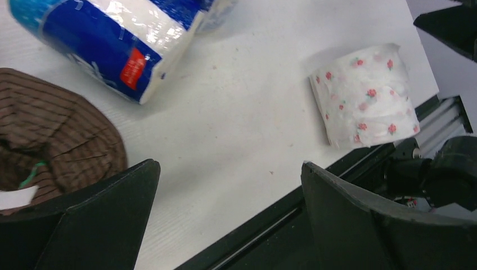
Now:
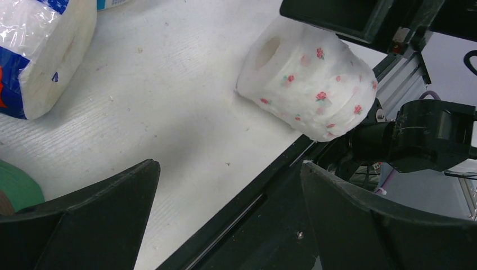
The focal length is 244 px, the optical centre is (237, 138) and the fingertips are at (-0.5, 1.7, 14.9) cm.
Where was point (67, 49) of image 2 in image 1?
[175, 57]
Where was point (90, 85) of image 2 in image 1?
[174, 88]
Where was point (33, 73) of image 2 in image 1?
[159, 68]
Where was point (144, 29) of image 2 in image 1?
[220, 52]
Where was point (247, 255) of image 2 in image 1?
[278, 261]
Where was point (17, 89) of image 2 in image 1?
[149, 77]
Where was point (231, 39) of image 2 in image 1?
[285, 67]
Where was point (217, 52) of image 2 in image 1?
[273, 77]
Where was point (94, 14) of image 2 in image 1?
[192, 36]
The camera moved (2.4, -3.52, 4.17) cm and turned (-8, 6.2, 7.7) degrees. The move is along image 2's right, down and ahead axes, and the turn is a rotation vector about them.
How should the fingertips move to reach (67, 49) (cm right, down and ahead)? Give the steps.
Match in image 1: (175, 57)
Lens distortion: small
Without the rotation = (175, 57) rotated by (8, -6.2, -7.7) degrees = (128, 25)
Shift in x = 128 - 67 = 61 px
Pixels from centre = 128 - 237 = -109 px
Depth = (focal length × move right - pixels from centre × move ahead) / shift = (244 × 2.4 - (-109) × 4.17) / 61 = (585.6 - (-454.53)) / 61 = 1040.13 / 61 = 17.1 cm
Right of the camera ≈ -12.1 cm
Down from the camera ≈ -6.3 cm
From the fingertips = (right, down, depth) - fingertips = (-12.1, -6.3, 17.1) - (-0.5, 1.7, 14.9) = (-11.6, -8.0, 2.2) cm
Would the fingertips close on that exact spot? no
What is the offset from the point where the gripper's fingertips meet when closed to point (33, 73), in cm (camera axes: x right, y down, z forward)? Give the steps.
Match in image 1: (159, 68)
Lens distortion: small
Without the rotation = (159, 68) rotated by (8, -6.2, -7.7) degrees = (112, 40)
Shift in x = 112 - 33 = 79 px
Pixels from centre = 112 - 237 = -125 px
Depth = (focal length × move right - pixels from centre × move ahead) / shift = (244 × 2.4 - (-125) × 4.17) / 79 = (585.6 - (-521.25)) / 79 = 1106.85 / 79 = 14.0 cm
Right of the camera = (x - centre x) × depth / focal length = (33 - 237) × 14.0 / 244 = -11.7 cm
Down from the camera = (y - centre y) × depth / focal length = (73 - 138) × 14.0 / 244 = -3.7 cm
From the fingertips = (right, down, depth) - fingertips = (-11.7, -3.7, 14.0) - (-0.5, 1.7, 14.9) = (-11.2, -5.4, -0.9) cm
Would the fingertips close on that exact spot? no
